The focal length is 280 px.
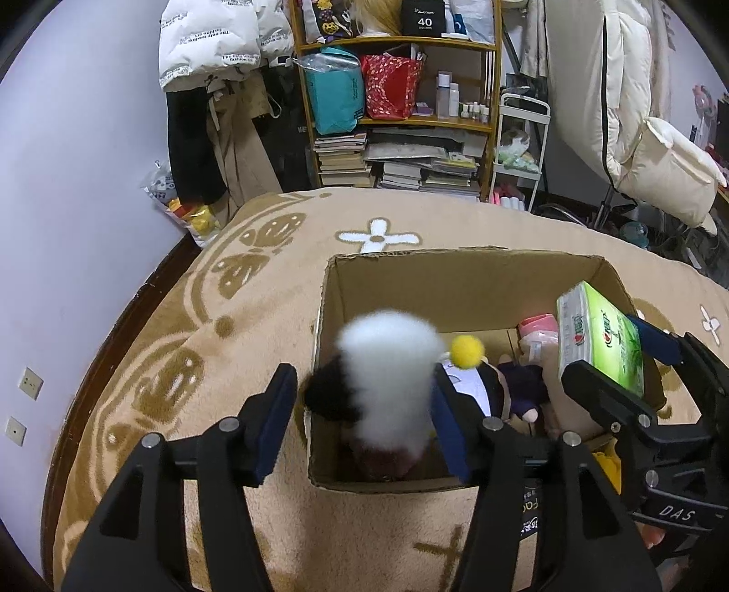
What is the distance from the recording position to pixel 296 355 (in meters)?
0.267

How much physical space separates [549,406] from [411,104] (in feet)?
3.293

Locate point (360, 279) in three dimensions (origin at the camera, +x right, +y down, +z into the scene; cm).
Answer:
(0.0, -1.3, 20.4)

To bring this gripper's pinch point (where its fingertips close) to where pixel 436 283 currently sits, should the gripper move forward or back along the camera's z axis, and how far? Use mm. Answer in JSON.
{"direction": "forward", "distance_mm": 78}

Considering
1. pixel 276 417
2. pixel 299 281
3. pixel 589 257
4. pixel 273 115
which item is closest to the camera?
pixel 276 417

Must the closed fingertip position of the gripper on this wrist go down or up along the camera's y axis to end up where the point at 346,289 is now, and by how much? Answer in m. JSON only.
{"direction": "up", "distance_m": 0.041}

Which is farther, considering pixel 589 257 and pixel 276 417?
pixel 589 257

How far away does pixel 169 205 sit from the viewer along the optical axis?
0.841 m

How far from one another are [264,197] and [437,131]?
740 mm

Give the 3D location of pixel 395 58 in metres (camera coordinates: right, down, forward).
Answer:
(0.115, -0.791, 0.674)

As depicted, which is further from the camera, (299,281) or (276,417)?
(299,281)

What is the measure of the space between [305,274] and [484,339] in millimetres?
218

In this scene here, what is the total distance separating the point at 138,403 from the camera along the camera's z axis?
0.757 ft

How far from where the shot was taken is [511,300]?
0.226 meters

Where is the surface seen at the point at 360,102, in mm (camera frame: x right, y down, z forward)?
(-1, -682, 810)

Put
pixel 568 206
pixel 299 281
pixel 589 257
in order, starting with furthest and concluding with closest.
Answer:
pixel 568 206 → pixel 299 281 → pixel 589 257

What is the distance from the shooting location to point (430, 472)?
7.20 inches

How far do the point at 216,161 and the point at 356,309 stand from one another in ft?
3.087

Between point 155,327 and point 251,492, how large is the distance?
268 millimetres

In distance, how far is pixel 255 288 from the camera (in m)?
0.329

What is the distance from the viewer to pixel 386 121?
33.84 inches

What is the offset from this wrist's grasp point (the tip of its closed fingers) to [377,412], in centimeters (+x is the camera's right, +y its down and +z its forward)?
(0.8, 2.3, 0.2)

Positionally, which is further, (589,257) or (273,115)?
(273,115)

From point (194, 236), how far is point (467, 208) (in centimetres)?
105.3

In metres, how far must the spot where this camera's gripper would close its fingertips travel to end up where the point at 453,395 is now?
0.050

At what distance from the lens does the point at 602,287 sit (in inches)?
7.18

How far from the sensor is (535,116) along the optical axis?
26.56 inches
